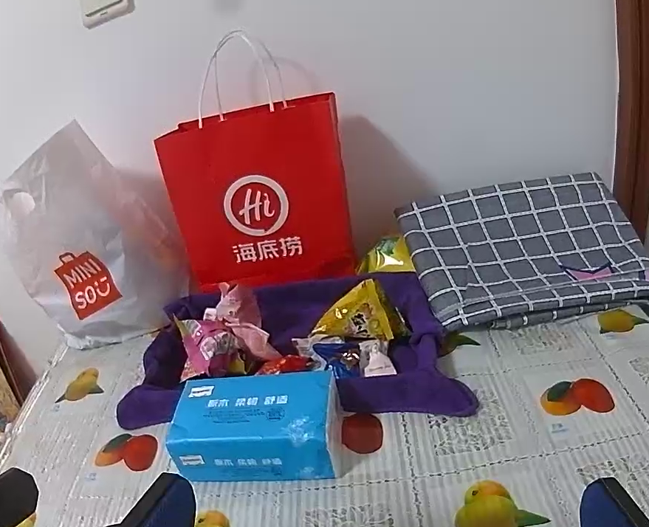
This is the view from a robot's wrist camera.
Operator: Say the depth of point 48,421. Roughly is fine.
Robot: about 51 cm
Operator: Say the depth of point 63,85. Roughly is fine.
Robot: about 63 cm
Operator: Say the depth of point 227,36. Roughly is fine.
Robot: about 60 cm
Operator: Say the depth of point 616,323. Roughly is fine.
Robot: about 49 cm
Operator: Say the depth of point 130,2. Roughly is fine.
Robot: about 58 cm
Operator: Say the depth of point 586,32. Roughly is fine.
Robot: about 57 cm
